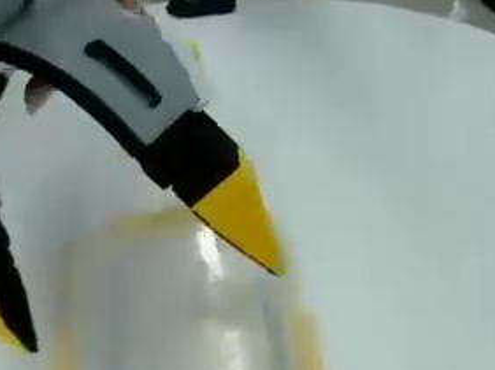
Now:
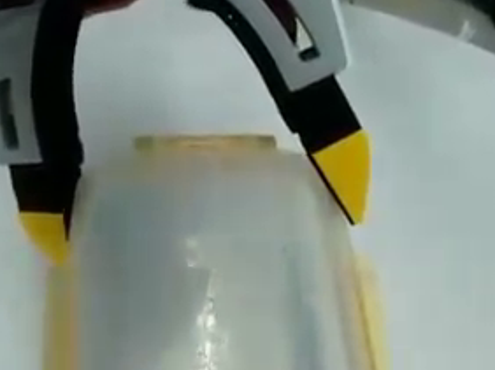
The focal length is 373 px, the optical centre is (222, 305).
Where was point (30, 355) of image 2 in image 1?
[61, 251]
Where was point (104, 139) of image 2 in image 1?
hidden
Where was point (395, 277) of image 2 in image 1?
[332, 179]
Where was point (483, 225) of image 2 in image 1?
[417, 143]
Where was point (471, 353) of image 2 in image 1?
[407, 230]
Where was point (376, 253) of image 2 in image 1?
[315, 165]
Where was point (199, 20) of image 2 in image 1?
[178, 26]
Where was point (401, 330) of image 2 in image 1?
[338, 213]
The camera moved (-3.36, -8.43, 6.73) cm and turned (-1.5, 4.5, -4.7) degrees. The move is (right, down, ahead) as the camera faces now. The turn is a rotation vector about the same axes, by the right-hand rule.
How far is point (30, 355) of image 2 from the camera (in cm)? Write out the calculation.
Match in image 1: (61, 251)
Lens distortion: too large to triangulate
Estimated depth ≈ 18.1 cm
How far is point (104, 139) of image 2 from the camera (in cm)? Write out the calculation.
Match in image 1: hidden, so can't triangulate
Estimated depth ≈ 23.7 cm
